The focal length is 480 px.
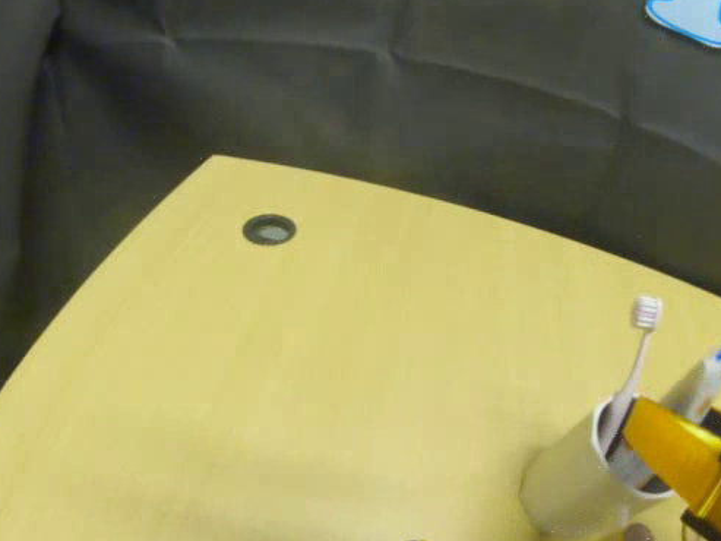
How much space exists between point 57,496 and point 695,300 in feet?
2.65

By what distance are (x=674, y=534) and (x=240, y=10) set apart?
805 millimetres

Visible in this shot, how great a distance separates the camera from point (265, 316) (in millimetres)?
429

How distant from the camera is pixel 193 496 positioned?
0.908ft

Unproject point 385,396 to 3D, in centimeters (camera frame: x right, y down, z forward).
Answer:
(2.1, 11.9, 37.5)

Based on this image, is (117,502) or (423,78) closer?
(117,502)

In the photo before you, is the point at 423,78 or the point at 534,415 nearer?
the point at 534,415

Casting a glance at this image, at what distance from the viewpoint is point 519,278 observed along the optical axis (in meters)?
0.53

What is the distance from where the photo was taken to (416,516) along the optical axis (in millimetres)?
289

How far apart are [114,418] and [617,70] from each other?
26.80 inches

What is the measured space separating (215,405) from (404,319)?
204mm

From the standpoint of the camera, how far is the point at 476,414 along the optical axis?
371 millimetres

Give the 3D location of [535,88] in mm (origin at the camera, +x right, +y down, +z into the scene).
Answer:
(212, -265, 515)

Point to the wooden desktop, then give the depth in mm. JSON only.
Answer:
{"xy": [294, 402], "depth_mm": 358}

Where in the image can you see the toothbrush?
(645, 316)

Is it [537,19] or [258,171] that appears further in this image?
[258,171]

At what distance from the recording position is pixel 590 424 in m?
0.26

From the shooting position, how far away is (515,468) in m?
0.33

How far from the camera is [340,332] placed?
0.43 meters
